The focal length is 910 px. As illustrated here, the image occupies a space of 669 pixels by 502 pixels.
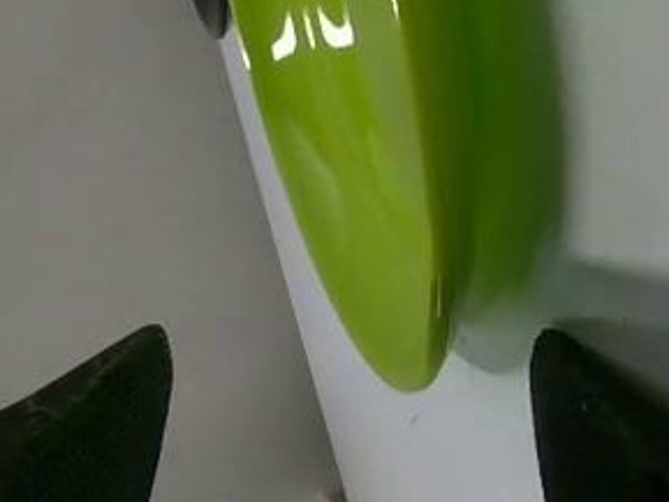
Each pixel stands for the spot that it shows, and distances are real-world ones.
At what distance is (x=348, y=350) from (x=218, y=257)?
0.676 ft

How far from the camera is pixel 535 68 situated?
125 mm

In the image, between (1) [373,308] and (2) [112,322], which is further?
(2) [112,322]

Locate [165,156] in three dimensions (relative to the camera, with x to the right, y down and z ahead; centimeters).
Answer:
(-9.9, -5.6, 54.1)

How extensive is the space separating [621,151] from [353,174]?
0.333 feet

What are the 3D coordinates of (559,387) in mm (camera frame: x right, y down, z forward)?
(32, 19, 128)

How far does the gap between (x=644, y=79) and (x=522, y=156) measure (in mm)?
41

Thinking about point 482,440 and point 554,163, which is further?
point 482,440

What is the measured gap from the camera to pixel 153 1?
0.532m

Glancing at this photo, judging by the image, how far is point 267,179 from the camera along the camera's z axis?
1.553ft

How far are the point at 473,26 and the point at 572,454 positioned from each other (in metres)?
0.061

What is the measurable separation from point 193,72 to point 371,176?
1.215 ft

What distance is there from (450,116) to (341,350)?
0.267m

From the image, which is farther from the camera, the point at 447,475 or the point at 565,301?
the point at 447,475

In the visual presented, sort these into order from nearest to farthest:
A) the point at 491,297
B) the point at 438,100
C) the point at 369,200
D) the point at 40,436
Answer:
the point at 40,436 → the point at 438,100 → the point at 491,297 → the point at 369,200

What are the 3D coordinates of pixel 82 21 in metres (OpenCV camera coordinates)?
(-0.144, -0.132, 0.527)

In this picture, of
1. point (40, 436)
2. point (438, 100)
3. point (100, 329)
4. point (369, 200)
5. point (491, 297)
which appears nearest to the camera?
point (40, 436)

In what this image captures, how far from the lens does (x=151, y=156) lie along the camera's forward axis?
54.0 cm

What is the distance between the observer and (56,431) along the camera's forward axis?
10.4cm

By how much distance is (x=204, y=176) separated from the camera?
54.6 centimetres

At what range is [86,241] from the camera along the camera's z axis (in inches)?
21.21

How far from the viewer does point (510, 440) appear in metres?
0.185

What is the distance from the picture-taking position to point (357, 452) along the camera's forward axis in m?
0.427
